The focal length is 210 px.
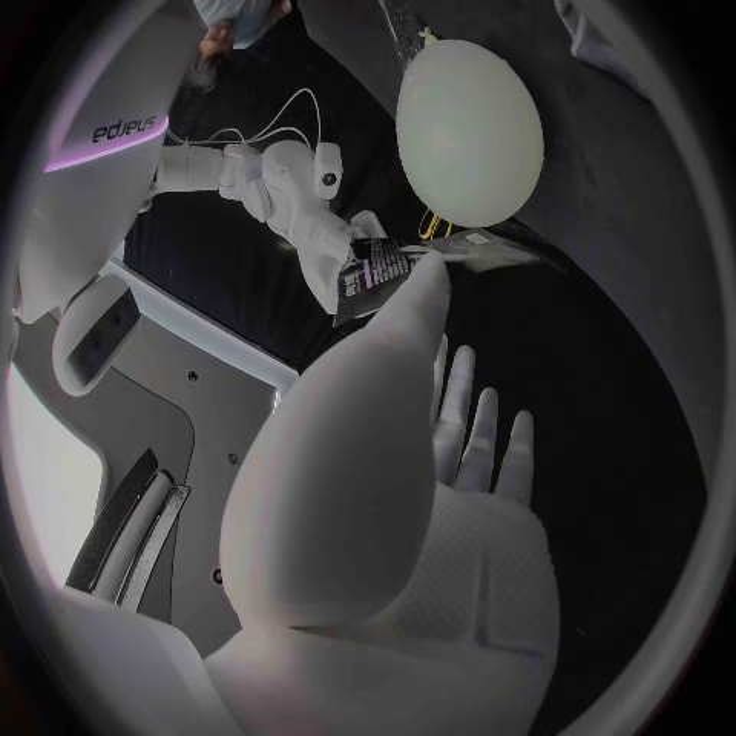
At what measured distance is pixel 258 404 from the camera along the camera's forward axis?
1480 millimetres

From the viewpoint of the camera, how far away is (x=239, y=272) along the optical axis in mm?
1219

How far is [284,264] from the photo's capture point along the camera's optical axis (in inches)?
49.32

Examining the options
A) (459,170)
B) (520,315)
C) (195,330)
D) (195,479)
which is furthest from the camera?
(195,330)

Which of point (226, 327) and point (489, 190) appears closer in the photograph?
point (489, 190)

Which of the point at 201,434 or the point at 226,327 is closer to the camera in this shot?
the point at 201,434

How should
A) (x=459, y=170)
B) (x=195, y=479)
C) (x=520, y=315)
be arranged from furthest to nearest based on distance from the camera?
1. (x=195, y=479)
2. (x=520, y=315)
3. (x=459, y=170)

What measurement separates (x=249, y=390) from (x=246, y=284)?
0.647m

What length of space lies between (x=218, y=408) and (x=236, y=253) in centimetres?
86.4

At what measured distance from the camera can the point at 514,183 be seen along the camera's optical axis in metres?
0.135

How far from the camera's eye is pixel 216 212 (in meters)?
0.910

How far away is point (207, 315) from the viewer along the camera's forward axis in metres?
1.398

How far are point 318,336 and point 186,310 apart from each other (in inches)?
45.20

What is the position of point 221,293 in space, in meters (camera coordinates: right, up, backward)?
(-1.126, 0.458, -1.295)

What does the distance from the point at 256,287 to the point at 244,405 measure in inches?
27.79

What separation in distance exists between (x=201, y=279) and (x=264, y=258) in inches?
21.30

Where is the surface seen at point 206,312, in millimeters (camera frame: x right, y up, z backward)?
(-1354, 378, -1374)

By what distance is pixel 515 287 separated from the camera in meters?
0.576

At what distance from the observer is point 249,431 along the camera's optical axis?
1344mm

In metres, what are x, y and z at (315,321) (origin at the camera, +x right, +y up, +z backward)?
(-0.442, 0.303, -1.586)

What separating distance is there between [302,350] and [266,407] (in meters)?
0.505

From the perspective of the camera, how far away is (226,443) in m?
1.193
